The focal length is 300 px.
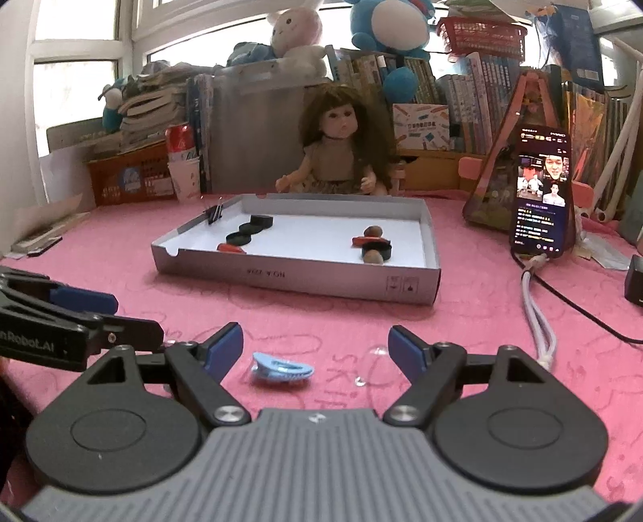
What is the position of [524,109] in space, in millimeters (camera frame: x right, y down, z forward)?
(280, -200, 300)

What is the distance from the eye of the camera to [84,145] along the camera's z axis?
620 mm

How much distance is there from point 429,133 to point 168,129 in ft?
1.81

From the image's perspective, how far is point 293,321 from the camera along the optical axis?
0.24 meters

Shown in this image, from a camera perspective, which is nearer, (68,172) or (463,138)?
(463,138)

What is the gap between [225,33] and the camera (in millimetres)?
707

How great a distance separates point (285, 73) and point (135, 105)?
0.41 m

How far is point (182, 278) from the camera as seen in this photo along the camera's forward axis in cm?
30.4

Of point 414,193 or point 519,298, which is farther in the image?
point 414,193

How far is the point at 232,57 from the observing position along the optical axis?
624 millimetres

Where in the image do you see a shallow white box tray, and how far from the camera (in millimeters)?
(297, 277), 265 millimeters

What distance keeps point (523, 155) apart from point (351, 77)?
43.1 cm

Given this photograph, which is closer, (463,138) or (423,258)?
(423,258)

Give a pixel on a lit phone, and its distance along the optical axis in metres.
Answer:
[541, 193], 0.296 metres

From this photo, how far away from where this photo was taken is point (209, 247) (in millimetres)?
370

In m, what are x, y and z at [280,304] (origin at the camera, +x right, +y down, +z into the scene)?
(-0.033, 0.042, 0.258)

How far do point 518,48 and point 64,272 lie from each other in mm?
971

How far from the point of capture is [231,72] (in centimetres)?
58.5

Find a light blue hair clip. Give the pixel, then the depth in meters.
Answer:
[279, 370], 0.173 meters

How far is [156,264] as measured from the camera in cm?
31.1
